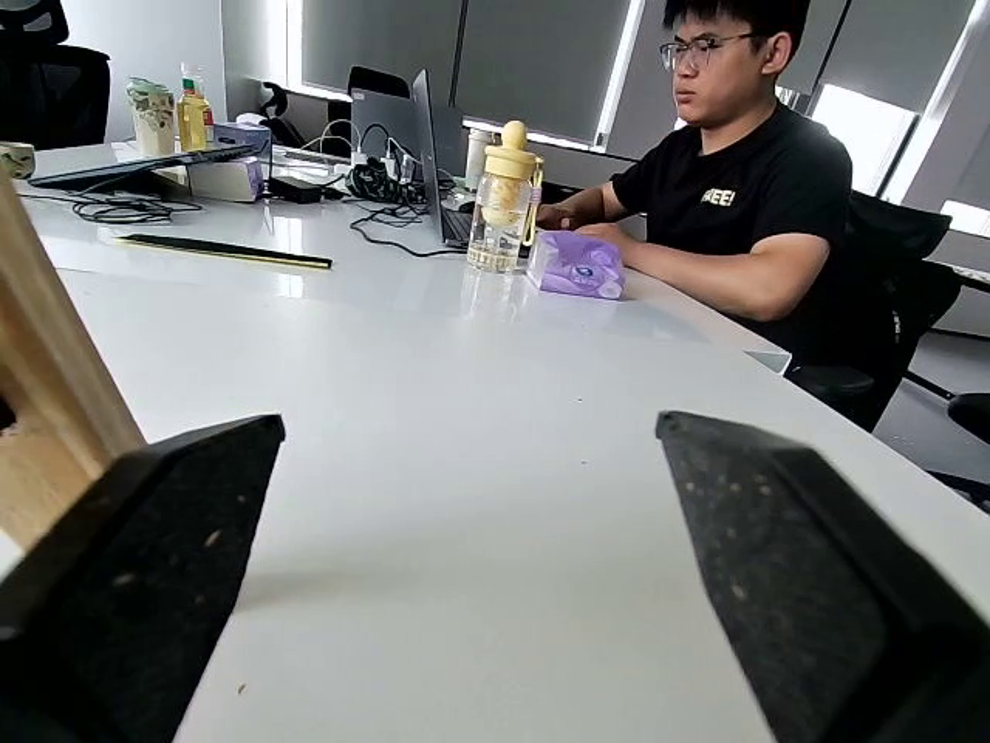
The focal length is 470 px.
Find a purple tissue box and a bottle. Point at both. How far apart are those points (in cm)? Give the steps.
Purple tissue box: pixel (576, 263), depth ≈ 63.5 cm
Bottle: pixel (503, 228), depth ≈ 65.2 cm
Offset across the image ≈ 11.2 cm
Depth offset = 65.2 - 63.5 = 1.7 cm
Distance = sqrt(offset across the image^2 + depth offset^2) = sqrt(11.2^2 + 1.7^2) = 11.3 cm
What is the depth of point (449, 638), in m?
0.18
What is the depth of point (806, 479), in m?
0.06
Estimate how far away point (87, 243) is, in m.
0.48
